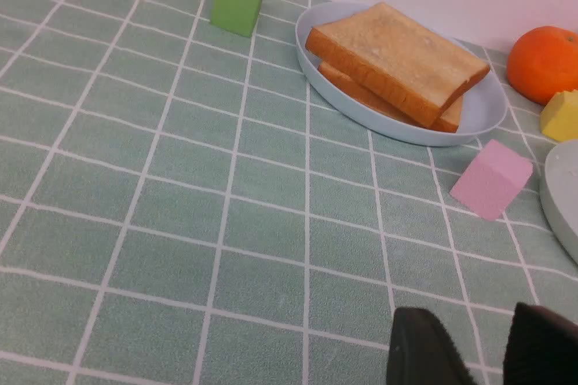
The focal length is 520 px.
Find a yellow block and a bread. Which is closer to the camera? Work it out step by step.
Yellow block: at (571, 112), depth ≈ 44.1 cm
Bread: at (402, 61), depth ≈ 40.1 cm
Compare the depths: 40.1 < 44.1
Closer to the camera: bread
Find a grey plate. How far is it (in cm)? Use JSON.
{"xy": [484, 100], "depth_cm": 44.9}
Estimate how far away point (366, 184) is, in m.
0.343
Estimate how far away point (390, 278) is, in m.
0.290
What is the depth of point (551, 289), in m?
0.323
